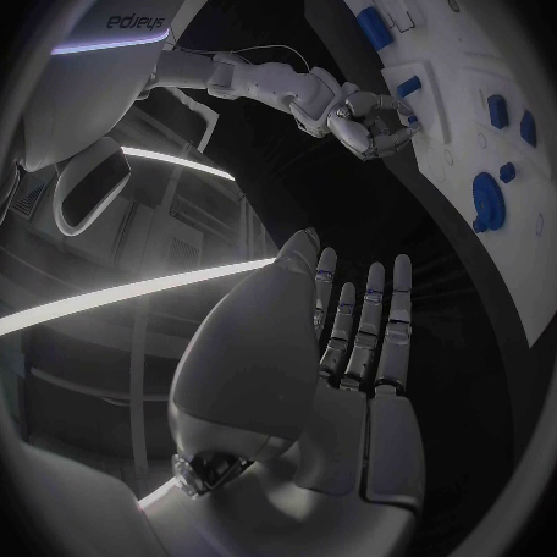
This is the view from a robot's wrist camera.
1. Please determine whether the surface at 176,213 is closer to the camera than the surface at 286,220. Return JSON.
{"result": false}
2. Quick one: depth of the surface at 244,130? Answer in m. Return JSON.
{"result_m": 1.13}
3. Along the viewing direction, how far away is the surface at 132,238? Answer in m. Return JSON.
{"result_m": 1.58}
4. The surface at 169,176 is further than the surface at 323,232 by how much? Answer in m. Return JSON.
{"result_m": 0.83}
5. Estimate the camera's range to the surface at 241,143. Answer in m. Return JSON.
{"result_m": 1.22}
6. Please determine how far apart the surface at 169,176 and the surface at 286,220 are. Answer in m. Return JSON.
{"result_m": 1.99}
7. how far away is the surface at 241,143 from the surface at 132,238
Answer in m. Return JSON.
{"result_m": 1.67}
